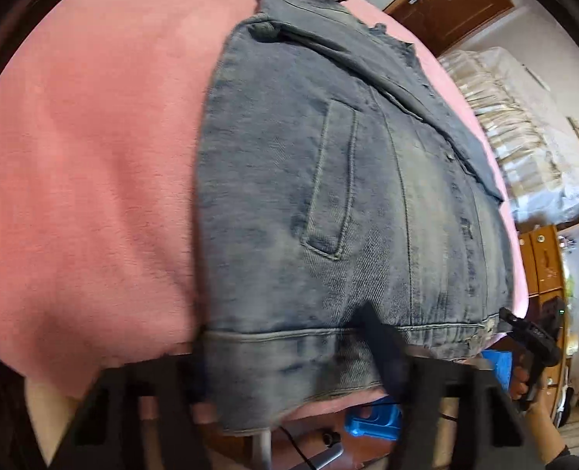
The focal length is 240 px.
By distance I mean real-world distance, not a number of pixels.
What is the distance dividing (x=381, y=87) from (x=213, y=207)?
0.788 ft

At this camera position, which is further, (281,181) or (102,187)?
(281,181)

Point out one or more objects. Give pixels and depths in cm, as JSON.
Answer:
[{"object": "denim jacket", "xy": [336, 198], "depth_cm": 12.3}]

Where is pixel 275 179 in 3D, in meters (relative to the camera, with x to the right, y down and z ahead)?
(-0.007, -0.026, 0.108)

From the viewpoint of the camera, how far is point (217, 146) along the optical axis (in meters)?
0.100

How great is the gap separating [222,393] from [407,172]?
0.192 metres

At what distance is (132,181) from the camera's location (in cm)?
8.2

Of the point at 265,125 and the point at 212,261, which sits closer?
the point at 212,261

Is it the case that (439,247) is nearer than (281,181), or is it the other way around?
(281,181)

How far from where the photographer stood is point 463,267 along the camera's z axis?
18.4 centimetres

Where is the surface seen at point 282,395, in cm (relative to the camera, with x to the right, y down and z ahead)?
(-0.3, 6.7, 8.3)

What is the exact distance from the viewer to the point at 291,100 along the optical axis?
0.437ft

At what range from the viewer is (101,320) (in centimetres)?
6.3

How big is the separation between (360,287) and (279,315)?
0.156 feet

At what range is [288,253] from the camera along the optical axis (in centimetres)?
10.0

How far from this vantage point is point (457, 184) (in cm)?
23.3

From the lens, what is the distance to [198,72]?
0.360 feet
